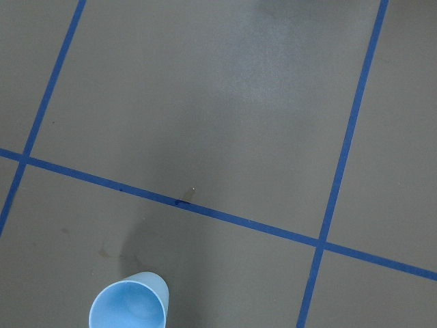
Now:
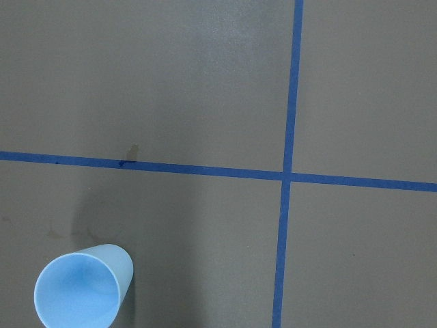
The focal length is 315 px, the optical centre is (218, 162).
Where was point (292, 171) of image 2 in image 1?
[327, 240]
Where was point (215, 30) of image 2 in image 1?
[281, 103]
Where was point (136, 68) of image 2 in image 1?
[206, 122]
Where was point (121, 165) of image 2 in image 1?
[176, 204]
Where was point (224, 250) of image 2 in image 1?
[253, 299]
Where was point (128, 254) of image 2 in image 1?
[167, 285]
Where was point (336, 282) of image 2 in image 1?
out of view
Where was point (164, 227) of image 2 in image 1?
[203, 267]
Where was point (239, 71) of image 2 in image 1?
[296, 142]
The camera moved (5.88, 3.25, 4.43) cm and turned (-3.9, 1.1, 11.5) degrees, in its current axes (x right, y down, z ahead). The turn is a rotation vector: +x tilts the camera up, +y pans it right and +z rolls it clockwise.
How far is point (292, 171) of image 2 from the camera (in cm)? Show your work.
Same point in image 1: (327, 240)
Lens distortion: small
Corrected for the turn = (327, 240) rotated by (3.9, -1.1, -11.5) degrees = (330, 195)
Shift in x = 330 - 292 = 38 px
Pixels from centre = 330 - 218 = 112 px
Depth = (focal length · move right - pixels from centre · move ahead) / shift = (315 · 5.88 - 112 · 4.43) / 38 = (1852.2 - 496.16) / 38 = 1356.04 / 38 = 35.7 cm
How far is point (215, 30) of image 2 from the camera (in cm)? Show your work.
Same point in image 1: (281, 103)
Lens distortion: small
Corrected for the turn = (281, 103) rotated by (3.9, -1.1, -11.5) degrees = (260, 70)
Shift in x = 260 - 215 = 45 px
Pixels from centre = 260 - 218 = 42 px
Depth = (focal length · move right - pixels from centre · move ahead) / shift = (315 · 5.88 - 42 · 4.43) / 45 = (1852.2 - 186.06) / 45 = 1666.14 / 45 = 37.0 cm
